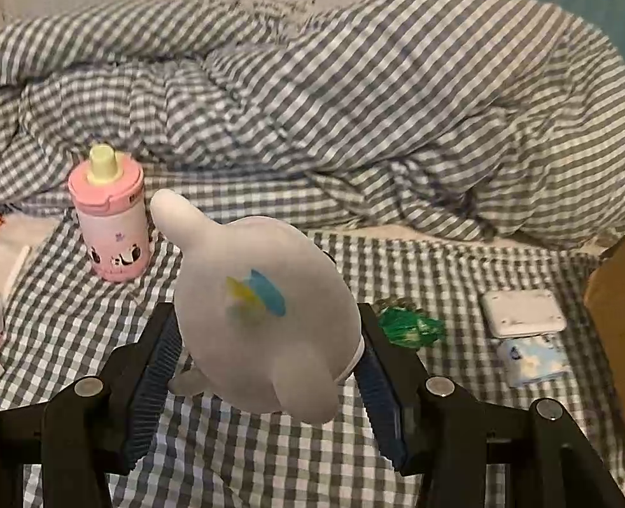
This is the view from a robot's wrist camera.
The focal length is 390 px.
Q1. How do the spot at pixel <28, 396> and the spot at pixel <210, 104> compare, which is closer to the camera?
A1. The spot at pixel <28, 396>.

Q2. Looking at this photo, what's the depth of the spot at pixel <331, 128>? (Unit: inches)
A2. 17.2 inches.

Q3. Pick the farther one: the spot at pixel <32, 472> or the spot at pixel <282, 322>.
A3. The spot at pixel <32, 472>.

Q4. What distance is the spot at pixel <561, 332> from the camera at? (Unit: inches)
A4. 16.3 inches.

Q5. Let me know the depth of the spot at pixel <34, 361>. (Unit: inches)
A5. 12.6 inches.

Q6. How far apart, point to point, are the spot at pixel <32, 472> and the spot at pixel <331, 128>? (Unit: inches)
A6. 18.1 inches.

